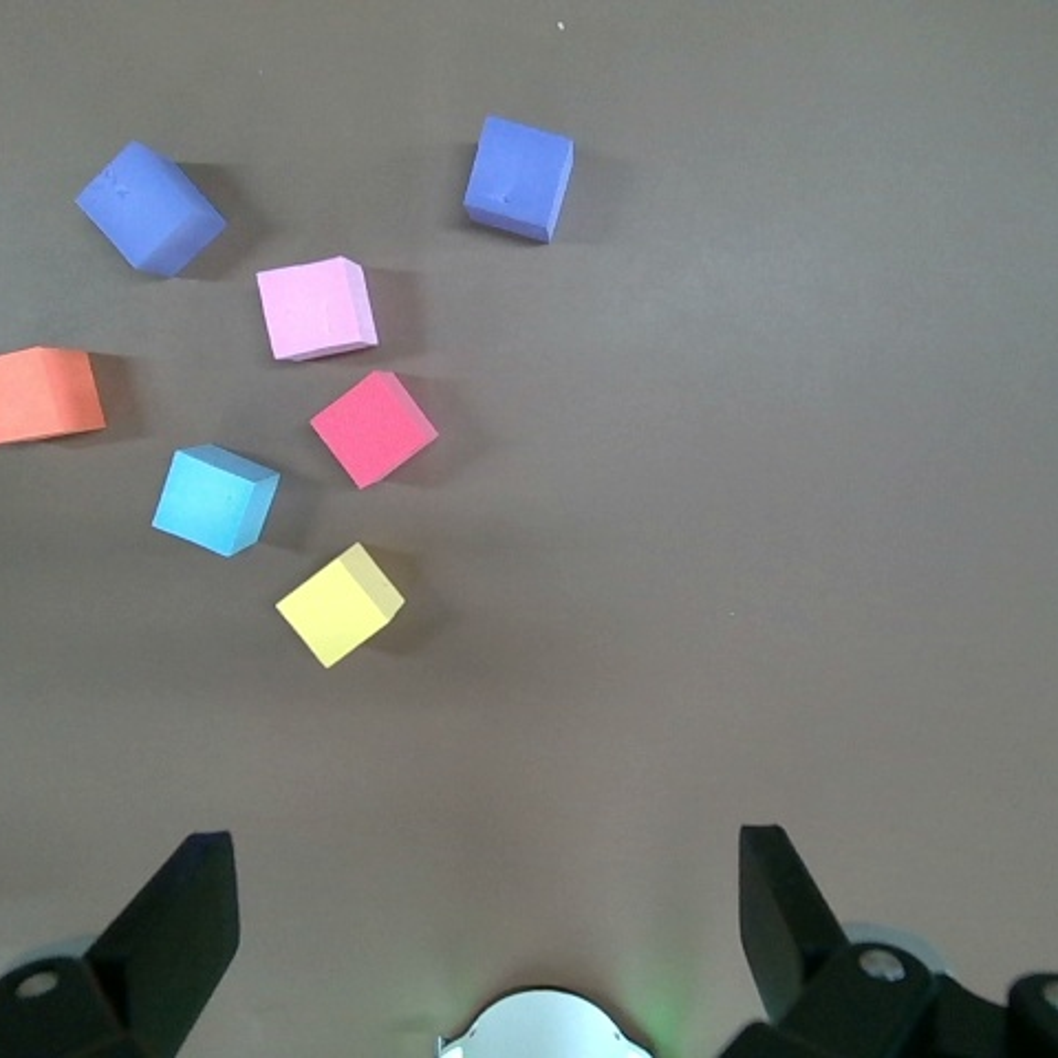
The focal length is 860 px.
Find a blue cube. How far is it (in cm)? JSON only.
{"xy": [146, 203], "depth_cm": 57.7}
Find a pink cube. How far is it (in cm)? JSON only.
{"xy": [316, 309], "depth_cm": 58.6}
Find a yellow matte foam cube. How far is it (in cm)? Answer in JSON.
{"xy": [351, 596], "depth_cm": 61.7}
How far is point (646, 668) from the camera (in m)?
0.683
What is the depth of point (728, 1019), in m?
0.735
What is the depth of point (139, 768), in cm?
71.4
